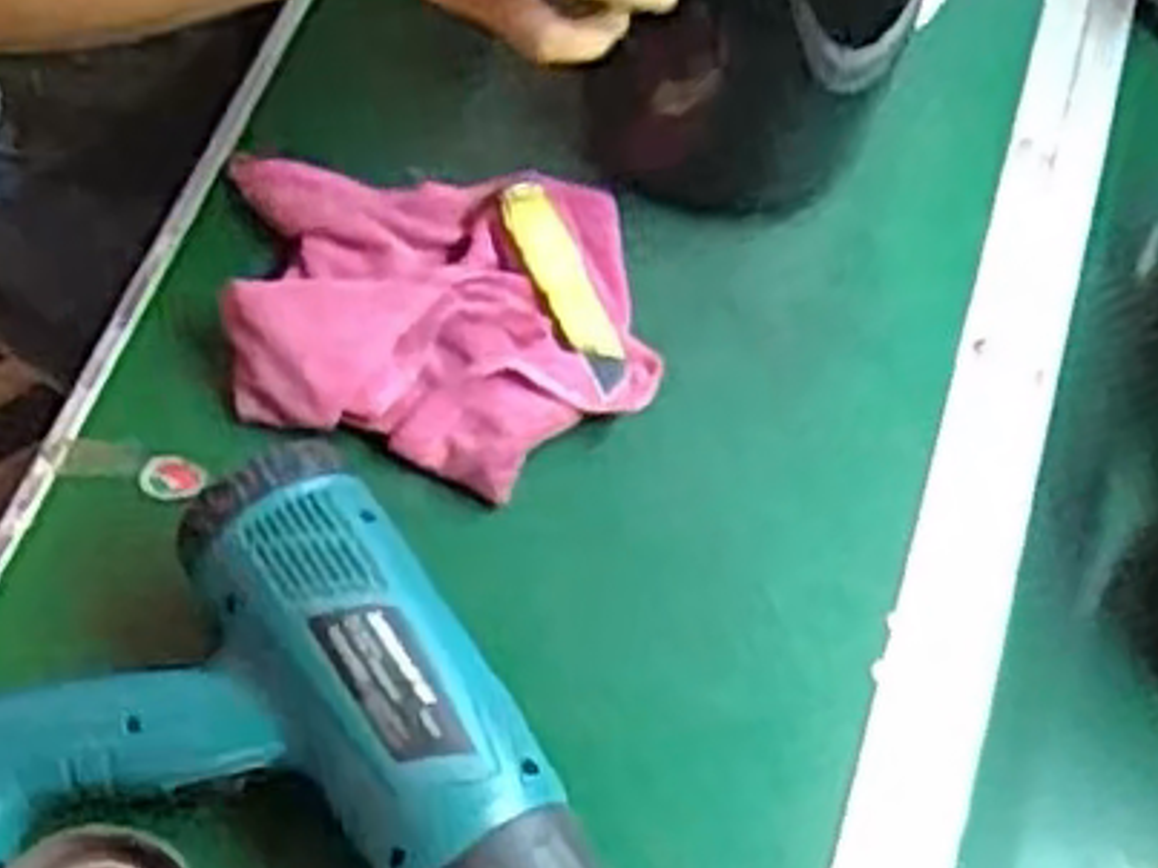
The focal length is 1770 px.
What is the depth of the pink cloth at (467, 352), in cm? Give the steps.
Opposite edges: (226, 352), (657, 352)
True size ≈ 17.3 cm
Size in the image = 657 − 226 = 431 px
Depth = focal length × true size ÷ size in the image = 1770 × 17.3 ÷ 431 = 71.0 cm
